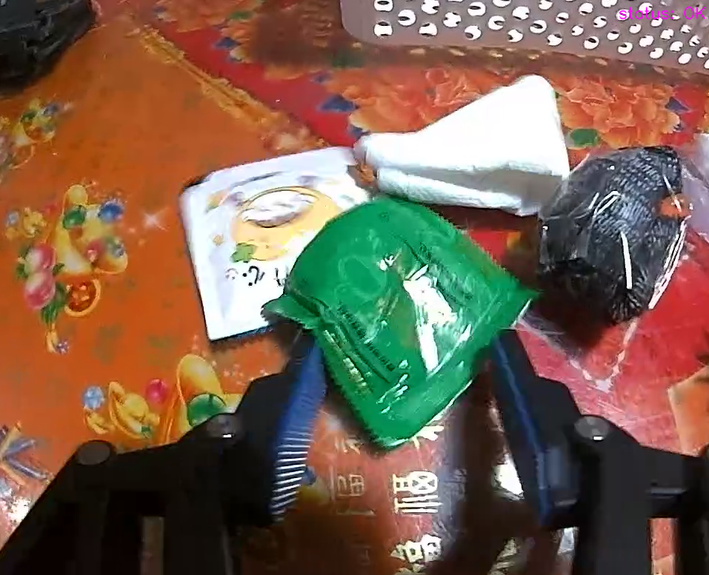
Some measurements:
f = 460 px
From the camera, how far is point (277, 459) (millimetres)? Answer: roughly 79 mm
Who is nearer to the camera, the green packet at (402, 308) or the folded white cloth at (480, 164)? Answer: the green packet
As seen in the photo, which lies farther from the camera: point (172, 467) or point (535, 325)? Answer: point (535, 325)
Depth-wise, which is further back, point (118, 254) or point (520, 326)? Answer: point (118, 254)
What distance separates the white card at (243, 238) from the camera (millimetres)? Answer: roughly 153 mm
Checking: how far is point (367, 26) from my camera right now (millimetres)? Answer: roughly 203 mm
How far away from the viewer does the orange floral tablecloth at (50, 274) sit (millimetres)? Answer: roughly 161 mm
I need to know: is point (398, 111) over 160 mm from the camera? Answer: yes
